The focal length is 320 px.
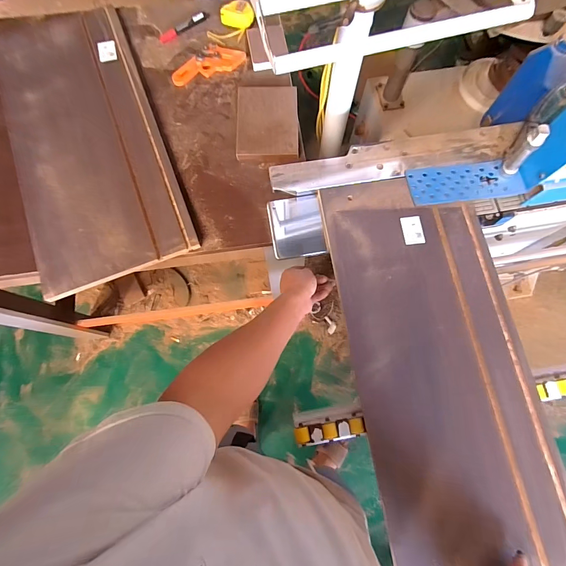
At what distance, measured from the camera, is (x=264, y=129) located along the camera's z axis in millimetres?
749

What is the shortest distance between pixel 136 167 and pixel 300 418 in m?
0.639

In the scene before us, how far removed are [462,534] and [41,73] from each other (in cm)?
129.8

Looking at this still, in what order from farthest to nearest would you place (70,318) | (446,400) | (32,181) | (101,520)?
(70,318) > (32,181) > (446,400) > (101,520)

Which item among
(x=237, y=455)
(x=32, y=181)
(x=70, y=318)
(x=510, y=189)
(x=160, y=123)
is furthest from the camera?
(x=70, y=318)

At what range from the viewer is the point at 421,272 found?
2.052ft

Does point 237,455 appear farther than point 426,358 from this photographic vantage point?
No

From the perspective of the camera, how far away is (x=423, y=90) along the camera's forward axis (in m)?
1.198

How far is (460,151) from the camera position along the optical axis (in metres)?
0.708

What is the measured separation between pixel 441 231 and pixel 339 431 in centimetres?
44.0

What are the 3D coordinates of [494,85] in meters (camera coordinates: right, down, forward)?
(0.737, -0.680, 1.100)

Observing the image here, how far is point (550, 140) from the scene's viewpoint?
0.546 metres

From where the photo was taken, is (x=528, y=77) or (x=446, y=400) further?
(x=528, y=77)

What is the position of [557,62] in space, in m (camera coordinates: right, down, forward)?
(0.637, -0.508, 0.734)

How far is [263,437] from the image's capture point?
1.343 m

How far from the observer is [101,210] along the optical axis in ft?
2.244

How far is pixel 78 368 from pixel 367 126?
1.600m

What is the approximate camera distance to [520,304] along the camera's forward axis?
58.12 inches

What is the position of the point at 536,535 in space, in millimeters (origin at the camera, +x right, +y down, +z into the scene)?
(414, 413, 499)

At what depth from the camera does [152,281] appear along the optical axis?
154.1 centimetres

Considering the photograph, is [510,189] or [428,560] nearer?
[428,560]

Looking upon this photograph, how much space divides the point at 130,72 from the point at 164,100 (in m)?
0.117

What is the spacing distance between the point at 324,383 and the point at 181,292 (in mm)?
792
